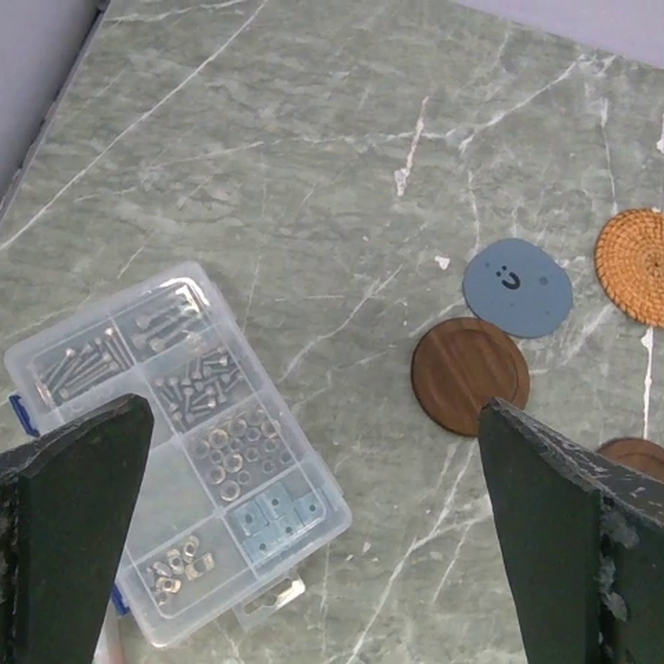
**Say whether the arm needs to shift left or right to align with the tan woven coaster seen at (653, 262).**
Relative to the gripper, the tan woven coaster seen at (653, 262) is on the right.

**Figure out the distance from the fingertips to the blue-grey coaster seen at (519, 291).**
From the fingertips, the distance to the blue-grey coaster seen at (519, 291) comes to 36.2 centimetres.

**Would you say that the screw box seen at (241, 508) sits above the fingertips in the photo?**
No.

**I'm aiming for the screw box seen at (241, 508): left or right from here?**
Horizontally, the screw box seen at (241, 508) is offset from the gripper to the left.

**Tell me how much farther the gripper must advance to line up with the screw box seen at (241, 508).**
The along-axis distance from the fingertips to the screw box seen at (241, 508) works out to 6.4 centimetres.

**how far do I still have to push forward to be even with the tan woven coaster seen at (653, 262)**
In the pointing direction, the distance still to close between the jaws and the tan woven coaster seen at (653, 262) is 28.3 centimetres.

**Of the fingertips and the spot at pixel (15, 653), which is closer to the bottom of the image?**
The spot at pixel (15, 653) is closer to the bottom edge than the fingertips.

